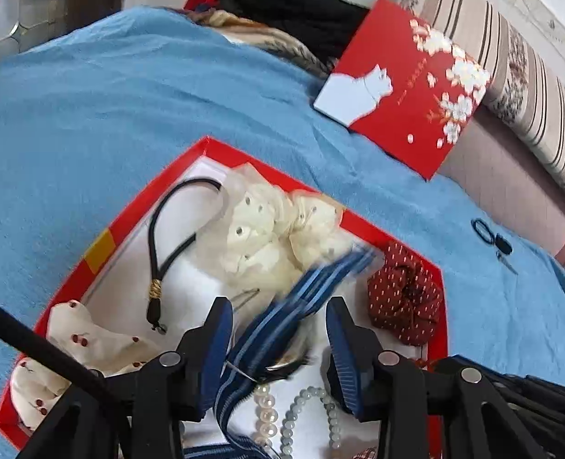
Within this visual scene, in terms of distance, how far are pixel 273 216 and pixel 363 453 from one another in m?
0.16

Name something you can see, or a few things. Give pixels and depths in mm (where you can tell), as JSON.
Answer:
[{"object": "striped sofa cushion", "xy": [526, 76]}, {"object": "white cat", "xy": [359, 94], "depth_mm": 390}]

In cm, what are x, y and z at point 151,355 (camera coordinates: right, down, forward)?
(-6.2, 5.9, 11.4)

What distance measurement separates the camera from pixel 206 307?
0.543 ft

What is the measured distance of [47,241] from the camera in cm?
14.6

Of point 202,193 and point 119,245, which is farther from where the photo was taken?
point 202,193

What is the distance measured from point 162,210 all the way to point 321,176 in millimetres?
166

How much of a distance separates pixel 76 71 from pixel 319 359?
44.5 cm

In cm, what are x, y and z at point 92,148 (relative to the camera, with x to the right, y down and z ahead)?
(-17.2, -7.4, 20.7)

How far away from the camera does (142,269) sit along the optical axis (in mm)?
162

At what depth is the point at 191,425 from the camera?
120mm

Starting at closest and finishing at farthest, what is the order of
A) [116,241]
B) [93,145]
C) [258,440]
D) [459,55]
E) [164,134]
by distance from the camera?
[258,440] < [116,241] < [93,145] < [164,134] < [459,55]

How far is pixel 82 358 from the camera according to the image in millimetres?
91

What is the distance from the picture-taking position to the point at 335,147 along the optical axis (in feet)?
1.17

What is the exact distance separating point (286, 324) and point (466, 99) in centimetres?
44.9

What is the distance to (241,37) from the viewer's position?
46.5 cm

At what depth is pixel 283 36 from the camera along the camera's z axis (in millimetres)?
457

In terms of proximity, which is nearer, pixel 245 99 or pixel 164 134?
pixel 164 134
